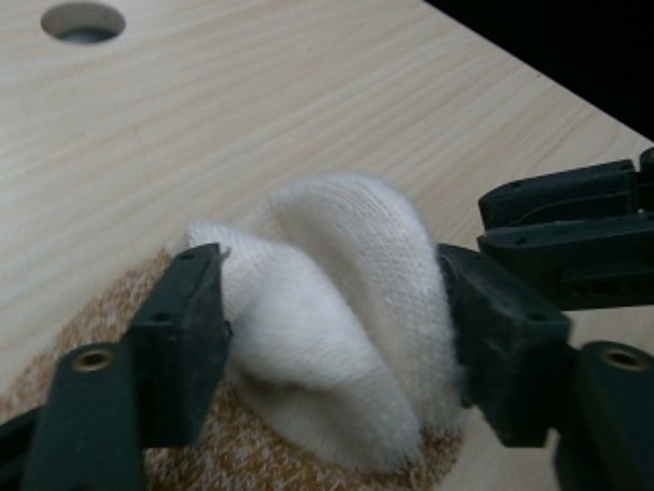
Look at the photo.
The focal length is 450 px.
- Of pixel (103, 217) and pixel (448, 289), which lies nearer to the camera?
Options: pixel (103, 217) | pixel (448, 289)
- pixel (448, 289)
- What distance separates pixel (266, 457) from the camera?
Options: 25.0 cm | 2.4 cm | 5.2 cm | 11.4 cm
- 11.4 cm
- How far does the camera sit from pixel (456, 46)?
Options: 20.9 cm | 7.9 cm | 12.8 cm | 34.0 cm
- 34.0 cm
